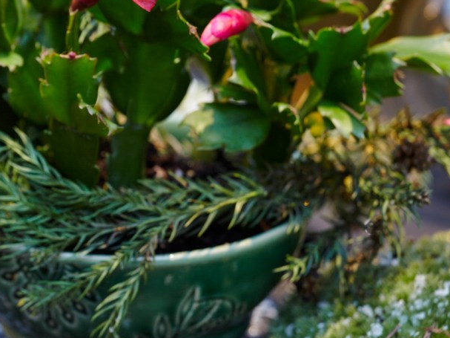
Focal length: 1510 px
In three-dimensional space, how far apart are the potted christmas cactus at (147, 103) and the green ceramic pot at (153, 322) in centimeters? Return JSON.
Answer:
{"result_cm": 8.9}
Let me know the depth of the potted christmas cactus at (147, 103). Answer in centimeters. Return JSON.
Answer:
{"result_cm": 60.2}
How far is it from the pot rim at (158, 258) over to point (346, 173) in centimeters? Return JSON.
Answer:
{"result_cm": 9.3}
Find the distance between the pot rim at (158, 258) and the camera. Answer in centimeters. Return JSON.
Answer:
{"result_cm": 59.4}
Can you tell how far the green ceramic pot at (153, 322) is from the camera in centimeters? Return JSON.
Answer:
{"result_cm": 61.1}
how far away is point (346, 173) from the camera in this shot
Answer in centimeters. Return JSON.
Answer:
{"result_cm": 63.2}
